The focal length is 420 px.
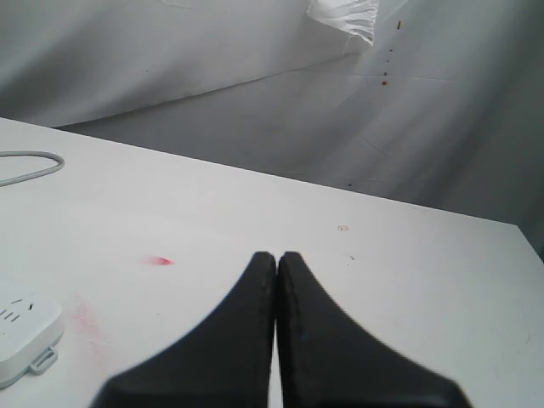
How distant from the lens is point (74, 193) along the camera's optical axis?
56.4cm

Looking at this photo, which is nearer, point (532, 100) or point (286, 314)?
point (286, 314)

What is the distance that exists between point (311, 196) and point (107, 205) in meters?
0.305

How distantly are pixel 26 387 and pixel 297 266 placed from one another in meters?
0.295

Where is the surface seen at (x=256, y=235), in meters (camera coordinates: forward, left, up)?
(0.543, 0.019, -0.058)

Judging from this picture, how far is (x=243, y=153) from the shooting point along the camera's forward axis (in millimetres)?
1038

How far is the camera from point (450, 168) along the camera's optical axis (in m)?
1.005

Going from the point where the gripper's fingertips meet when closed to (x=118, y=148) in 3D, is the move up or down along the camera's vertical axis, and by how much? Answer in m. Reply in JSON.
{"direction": "up", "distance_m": 0.106}

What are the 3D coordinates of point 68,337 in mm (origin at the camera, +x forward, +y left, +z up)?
(353, 169, -123)

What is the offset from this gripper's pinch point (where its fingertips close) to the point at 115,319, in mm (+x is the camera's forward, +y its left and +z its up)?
(259, 141, -82)

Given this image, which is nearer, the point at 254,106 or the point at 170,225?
the point at 170,225

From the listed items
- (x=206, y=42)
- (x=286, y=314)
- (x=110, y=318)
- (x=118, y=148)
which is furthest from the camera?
(x=206, y=42)

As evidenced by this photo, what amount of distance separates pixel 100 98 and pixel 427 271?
785mm

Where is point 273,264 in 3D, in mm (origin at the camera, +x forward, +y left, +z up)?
(108, -1, -19)

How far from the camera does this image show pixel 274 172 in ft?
3.478

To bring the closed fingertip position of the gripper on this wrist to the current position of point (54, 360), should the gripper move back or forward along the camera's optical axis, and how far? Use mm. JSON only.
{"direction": "forward", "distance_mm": 200}

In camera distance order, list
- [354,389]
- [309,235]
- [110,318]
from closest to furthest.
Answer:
[354,389], [110,318], [309,235]

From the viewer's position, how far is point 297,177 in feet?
3.482

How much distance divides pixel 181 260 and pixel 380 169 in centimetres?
68.1

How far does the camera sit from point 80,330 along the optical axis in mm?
362

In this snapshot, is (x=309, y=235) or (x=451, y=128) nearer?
(x=309, y=235)

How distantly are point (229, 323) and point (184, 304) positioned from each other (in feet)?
1.152

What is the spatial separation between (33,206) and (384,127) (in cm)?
73.7

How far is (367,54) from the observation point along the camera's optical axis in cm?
89.9

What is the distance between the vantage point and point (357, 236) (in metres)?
0.581

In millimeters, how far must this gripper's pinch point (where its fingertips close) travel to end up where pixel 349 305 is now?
350

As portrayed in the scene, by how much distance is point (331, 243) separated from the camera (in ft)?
1.818
